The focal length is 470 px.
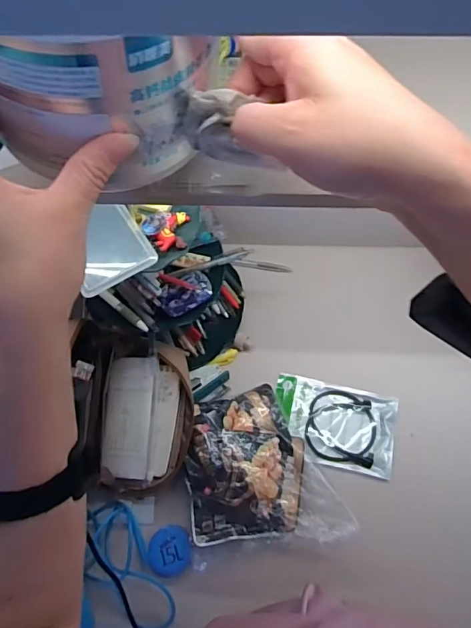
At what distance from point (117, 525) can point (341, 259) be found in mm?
505

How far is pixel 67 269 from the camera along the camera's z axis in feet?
0.783

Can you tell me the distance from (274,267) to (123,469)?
1.226ft

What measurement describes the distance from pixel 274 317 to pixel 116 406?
280mm

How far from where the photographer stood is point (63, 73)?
20.5 cm

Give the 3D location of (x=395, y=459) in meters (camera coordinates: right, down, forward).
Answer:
(0.228, 0.207, 0.670)

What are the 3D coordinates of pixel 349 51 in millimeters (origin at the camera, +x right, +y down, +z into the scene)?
(51, -117, 209)

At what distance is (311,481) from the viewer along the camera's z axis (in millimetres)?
602

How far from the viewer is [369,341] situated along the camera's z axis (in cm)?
72.8

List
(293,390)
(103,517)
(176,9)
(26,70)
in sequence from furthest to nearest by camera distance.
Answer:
(293,390) → (103,517) → (176,9) → (26,70)

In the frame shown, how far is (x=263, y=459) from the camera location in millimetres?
608

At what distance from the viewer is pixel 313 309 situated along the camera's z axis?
2.471 ft

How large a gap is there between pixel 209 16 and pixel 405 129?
462 mm

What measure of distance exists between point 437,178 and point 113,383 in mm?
529

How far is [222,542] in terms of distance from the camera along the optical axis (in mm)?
580

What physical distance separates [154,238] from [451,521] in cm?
52.1

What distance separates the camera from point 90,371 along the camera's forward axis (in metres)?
0.634

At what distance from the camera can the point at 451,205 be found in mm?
203

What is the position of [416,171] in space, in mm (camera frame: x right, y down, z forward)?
(79, -62, 204)

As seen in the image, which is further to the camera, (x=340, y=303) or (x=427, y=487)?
(x=340, y=303)

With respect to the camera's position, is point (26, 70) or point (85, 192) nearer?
point (26, 70)

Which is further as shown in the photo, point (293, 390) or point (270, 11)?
point (293, 390)

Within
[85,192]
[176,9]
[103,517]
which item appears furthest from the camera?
[103,517]
